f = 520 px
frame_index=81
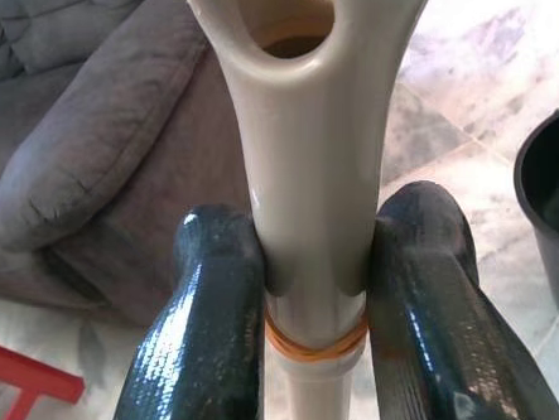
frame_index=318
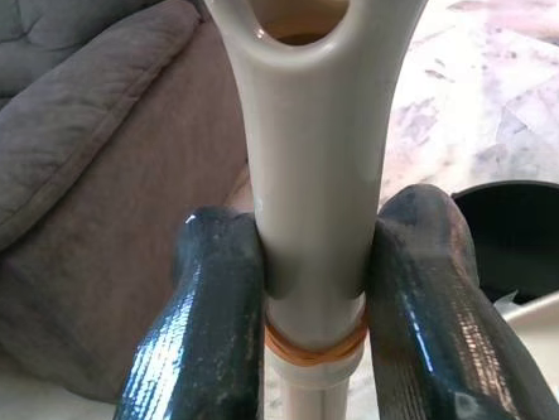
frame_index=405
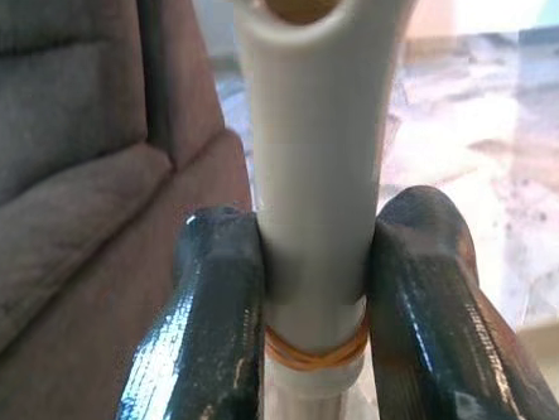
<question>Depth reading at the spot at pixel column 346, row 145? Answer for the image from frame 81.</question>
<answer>around 70 millimetres</answer>
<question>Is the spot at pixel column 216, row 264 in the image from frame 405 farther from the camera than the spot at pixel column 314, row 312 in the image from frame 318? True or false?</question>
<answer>false</answer>
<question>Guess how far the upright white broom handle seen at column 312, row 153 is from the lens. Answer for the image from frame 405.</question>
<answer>around 72 millimetres</answer>
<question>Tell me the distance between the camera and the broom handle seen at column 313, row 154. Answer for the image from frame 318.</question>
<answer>around 72 millimetres</answer>
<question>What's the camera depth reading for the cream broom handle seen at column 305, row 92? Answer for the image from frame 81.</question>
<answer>around 64 millimetres</answer>
